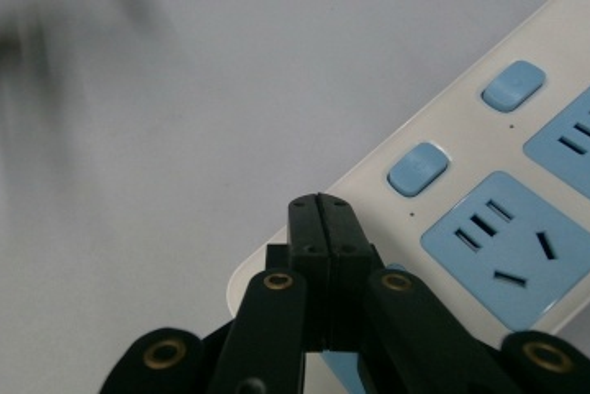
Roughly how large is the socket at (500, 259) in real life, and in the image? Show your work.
True size: about 3.4 cm
Edges: (471, 291), (551, 205)
Apparent size = sqrt((551 - 471)^2 + (291 - 205)^2) = 117 px
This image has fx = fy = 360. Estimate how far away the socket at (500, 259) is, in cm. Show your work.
Distance = focal length * true size / apparent size = 360 * 3.4 / 117 = 10.5 cm
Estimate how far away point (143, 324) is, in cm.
14.9
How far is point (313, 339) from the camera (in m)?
0.076
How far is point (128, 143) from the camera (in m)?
0.189
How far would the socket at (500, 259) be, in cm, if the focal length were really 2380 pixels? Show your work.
Distance = focal length * true size / apparent size = 2380 * 3.4 / 117 = 69.2 cm
